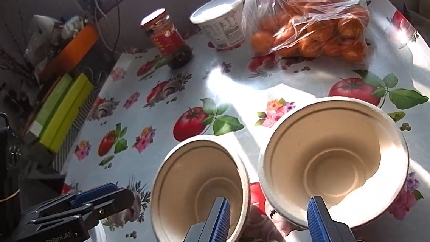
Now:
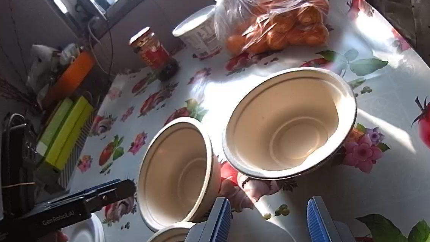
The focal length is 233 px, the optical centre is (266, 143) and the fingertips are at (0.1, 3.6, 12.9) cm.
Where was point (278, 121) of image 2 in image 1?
[315, 149]
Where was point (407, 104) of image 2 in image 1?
out of view
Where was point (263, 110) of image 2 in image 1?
[300, 136]
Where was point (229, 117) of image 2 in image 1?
[266, 145]
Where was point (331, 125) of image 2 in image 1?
[370, 166]
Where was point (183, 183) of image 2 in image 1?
[201, 202]
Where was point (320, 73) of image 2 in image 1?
[370, 109]
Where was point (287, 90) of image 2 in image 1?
[330, 119]
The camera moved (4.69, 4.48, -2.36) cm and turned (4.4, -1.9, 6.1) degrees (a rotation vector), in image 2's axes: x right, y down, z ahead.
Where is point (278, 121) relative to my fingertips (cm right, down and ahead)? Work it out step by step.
Match in image 1: (315, 149)
Lens distortion: small
Without the rotation = (315, 149) rotated by (-4.4, 1.9, -6.1) degrees = (325, 161)
Parallax in x = 325 − 278 = 47 px
Pixels from centre = 325 − 266 = 59 px
Depth = (focal length × move right − pixels from centre × move ahead) ÷ parallax = (233 × 4.69 − 59 × (-2.36)) ÷ 47 = (1092.77 − (-139.24)) ÷ 47 = 1232.01 ÷ 47 = 26.2 cm
Right of the camera = (x − centre x) × depth ÷ focal length = (278 − 266) × 26.2 ÷ 233 = 1.3 cm
Down from the camera = (y − centre y) × depth ÷ focal length = (121 − 143) × 26.2 ÷ 233 = -2.5 cm
Offset = (right, down, depth) − fingertips = (1.3, -2.5, 26.2) − (0.1, 3.6, 12.9) = (1.2, -6.1, 13.3) cm
Would the fingertips close on that exact spot? no
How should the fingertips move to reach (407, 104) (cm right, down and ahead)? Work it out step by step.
Match in image 1: out of view, so can't triangulate
Estimated depth ≈ 21.5 cm
Right of the camera ≈ 15.2 cm
Down from the camera ≈ -4.1 cm
Offset = (right, down, depth) − fingertips = (15.2, -4.1, 21.5) − (0.1, 3.6, 12.9) = (15.1, -7.7, 8.6) cm
Would the fingertips close on that exact spot? no
